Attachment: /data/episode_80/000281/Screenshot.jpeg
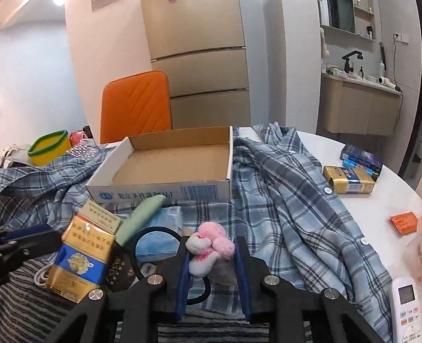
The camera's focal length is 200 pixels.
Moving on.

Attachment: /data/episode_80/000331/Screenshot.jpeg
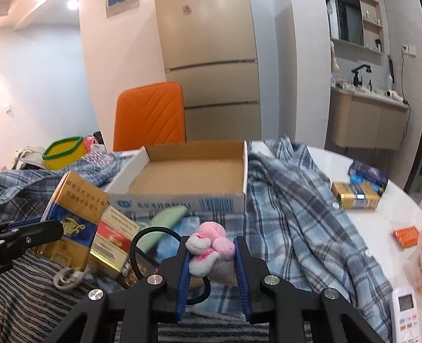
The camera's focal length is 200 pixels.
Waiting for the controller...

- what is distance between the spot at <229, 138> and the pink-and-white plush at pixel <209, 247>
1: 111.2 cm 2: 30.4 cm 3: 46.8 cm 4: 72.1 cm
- 1
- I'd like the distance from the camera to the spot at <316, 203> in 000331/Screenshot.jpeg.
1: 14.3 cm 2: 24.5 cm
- 2
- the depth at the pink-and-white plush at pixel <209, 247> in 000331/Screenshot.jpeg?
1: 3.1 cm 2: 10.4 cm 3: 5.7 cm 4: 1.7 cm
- 2
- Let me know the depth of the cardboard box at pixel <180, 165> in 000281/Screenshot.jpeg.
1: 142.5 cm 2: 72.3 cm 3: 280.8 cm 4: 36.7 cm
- 4
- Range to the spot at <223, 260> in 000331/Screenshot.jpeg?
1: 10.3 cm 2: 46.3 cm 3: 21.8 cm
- 1
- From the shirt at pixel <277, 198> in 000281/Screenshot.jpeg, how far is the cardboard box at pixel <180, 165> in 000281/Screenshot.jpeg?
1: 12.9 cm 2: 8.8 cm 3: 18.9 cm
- 3
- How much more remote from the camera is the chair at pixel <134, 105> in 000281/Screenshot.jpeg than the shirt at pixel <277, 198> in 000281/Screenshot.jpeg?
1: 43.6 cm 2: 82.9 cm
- 1
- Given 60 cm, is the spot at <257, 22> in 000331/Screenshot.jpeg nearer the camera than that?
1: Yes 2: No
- 2
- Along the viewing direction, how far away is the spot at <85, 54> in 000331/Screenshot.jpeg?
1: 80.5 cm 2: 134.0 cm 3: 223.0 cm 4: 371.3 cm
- 2
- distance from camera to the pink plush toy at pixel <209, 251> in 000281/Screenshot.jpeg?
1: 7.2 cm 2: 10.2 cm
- 2
